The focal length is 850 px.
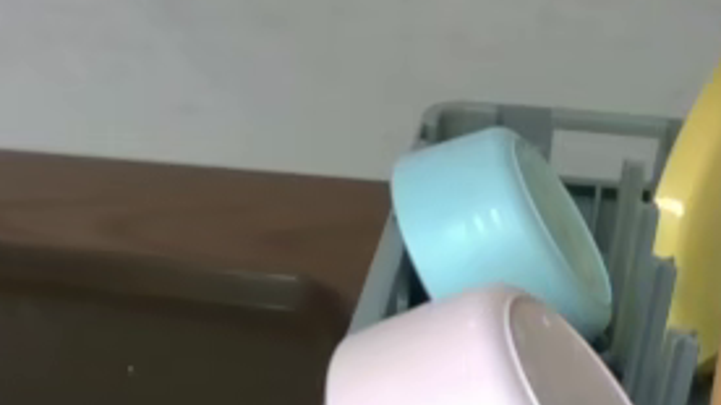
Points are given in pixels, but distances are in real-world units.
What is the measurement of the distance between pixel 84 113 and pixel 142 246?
0.542ft

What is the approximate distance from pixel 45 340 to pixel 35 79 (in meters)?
0.277

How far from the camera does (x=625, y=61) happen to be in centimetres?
56.8

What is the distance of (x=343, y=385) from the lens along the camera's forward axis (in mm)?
219

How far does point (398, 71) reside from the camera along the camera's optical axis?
23.69 inches

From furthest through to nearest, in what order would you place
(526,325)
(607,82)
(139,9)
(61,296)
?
(139,9) > (607,82) > (61,296) > (526,325)

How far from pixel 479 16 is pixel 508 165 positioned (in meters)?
0.268

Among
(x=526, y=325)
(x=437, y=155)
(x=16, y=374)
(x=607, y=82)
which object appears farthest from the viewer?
(x=607, y=82)

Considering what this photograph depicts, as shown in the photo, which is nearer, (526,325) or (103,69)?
(526,325)

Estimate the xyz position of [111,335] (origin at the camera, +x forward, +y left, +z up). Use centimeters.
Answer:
(43.8, 12.4, -6.8)

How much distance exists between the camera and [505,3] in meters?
0.570

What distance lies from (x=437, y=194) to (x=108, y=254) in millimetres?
251

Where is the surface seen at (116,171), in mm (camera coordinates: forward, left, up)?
(641, 174, 21)

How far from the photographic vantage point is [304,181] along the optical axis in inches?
24.68

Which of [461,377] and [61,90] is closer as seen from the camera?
[461,377]

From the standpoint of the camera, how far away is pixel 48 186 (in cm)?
61.5

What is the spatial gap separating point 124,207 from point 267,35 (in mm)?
152

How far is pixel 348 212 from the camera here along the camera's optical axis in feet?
1.909

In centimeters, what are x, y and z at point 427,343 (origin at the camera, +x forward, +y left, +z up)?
(22.3, -1.8, -3.8)

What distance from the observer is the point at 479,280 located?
0.313 metres

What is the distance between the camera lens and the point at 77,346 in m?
0.430

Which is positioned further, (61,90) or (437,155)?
(61,90)

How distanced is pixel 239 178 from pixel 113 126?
10.4 cm
